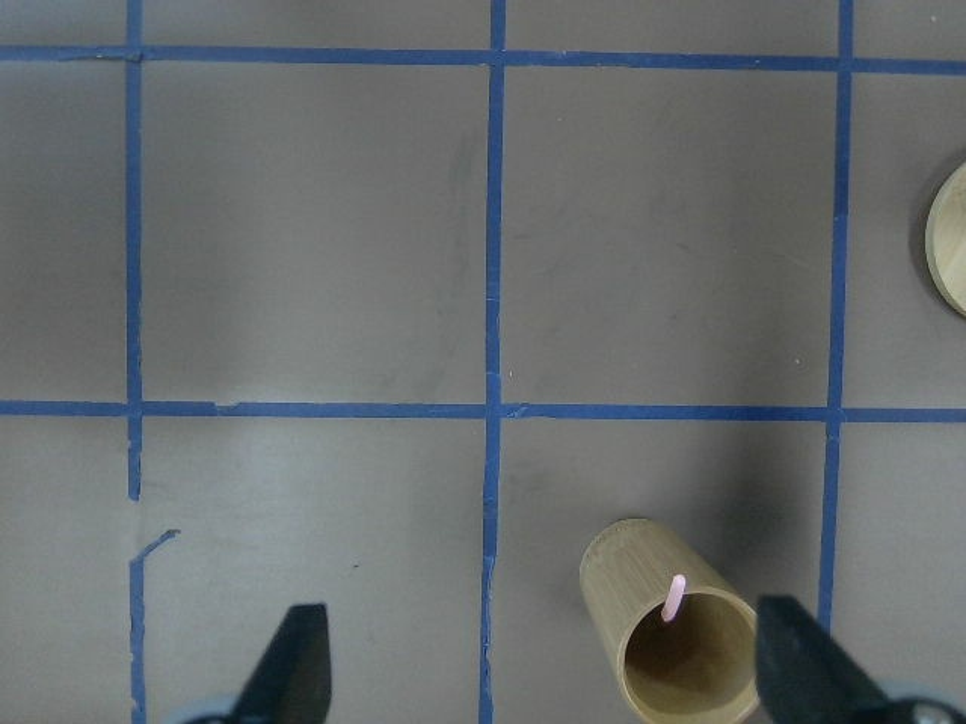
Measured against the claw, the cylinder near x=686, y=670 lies right.
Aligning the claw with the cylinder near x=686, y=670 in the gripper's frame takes 11.0 cm to the right and 16.1 cm down.
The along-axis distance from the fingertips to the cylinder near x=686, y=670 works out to 25.5 cm.
